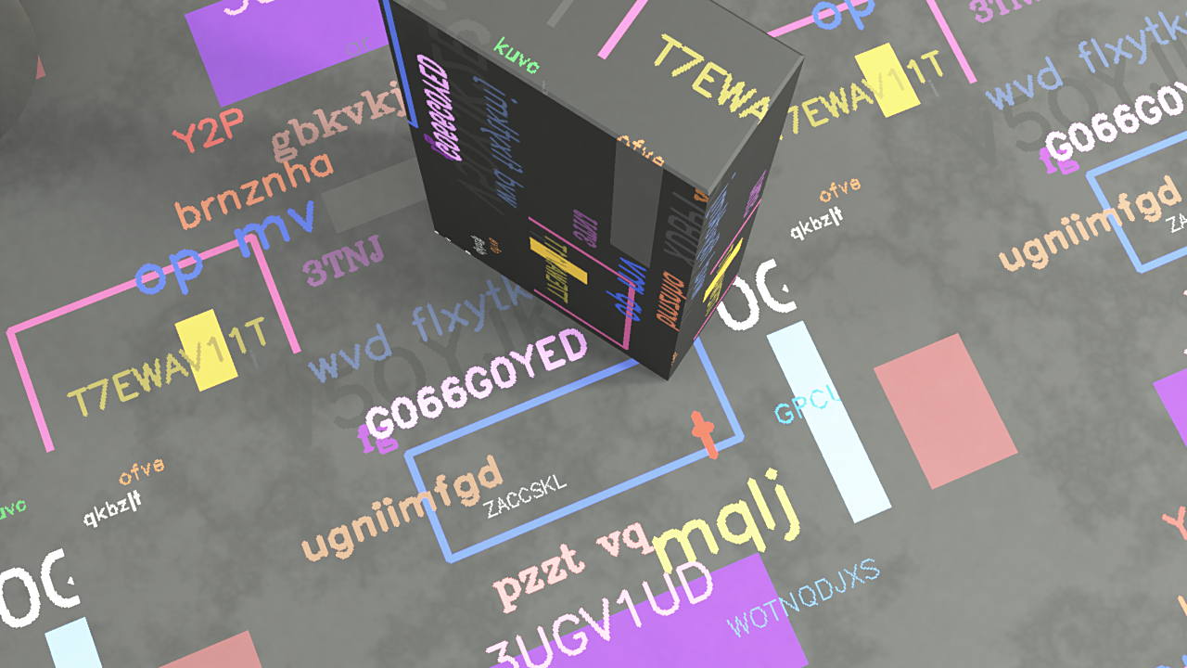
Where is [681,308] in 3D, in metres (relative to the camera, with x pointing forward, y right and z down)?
(0.445, 0.024, -0.007)

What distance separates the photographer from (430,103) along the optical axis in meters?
0.422

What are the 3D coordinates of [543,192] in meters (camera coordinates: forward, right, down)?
(0.429, -0.013, -0.037)

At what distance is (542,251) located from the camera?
1.569ft

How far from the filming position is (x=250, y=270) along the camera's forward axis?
0.531m

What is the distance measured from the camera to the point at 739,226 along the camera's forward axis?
451 mm

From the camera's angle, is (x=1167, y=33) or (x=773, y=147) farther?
(x=1167, y=33)

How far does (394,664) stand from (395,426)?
0.074 metres

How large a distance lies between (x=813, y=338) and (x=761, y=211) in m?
0.046

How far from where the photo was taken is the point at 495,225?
1.590 feet

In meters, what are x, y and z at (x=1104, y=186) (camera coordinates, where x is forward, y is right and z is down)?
(0.542, 0.169, -0.049)

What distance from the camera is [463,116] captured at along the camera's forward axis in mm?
415

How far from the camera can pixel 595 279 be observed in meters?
0.471

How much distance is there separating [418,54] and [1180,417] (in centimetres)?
27.7

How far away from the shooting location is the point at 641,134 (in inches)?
14.33

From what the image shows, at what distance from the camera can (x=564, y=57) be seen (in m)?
0.369

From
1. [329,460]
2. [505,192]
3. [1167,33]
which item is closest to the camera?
[505,192]

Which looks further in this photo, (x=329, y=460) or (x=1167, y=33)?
(x=1167, y=33)

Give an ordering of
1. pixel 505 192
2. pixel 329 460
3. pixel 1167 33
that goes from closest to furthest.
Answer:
pixel 505 192, pixel 329 460, pixel 1167 33

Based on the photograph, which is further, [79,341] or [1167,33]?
[1167,33]

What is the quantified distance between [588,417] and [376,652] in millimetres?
97

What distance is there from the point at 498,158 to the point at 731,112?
0.083m

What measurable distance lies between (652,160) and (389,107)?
204 mm
